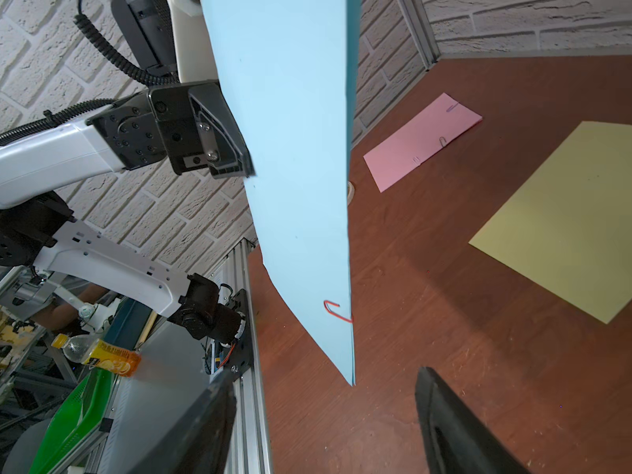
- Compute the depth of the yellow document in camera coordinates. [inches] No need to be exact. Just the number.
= 11
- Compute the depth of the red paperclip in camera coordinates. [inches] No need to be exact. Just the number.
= 6
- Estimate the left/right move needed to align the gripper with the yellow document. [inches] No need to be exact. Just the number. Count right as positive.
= 11
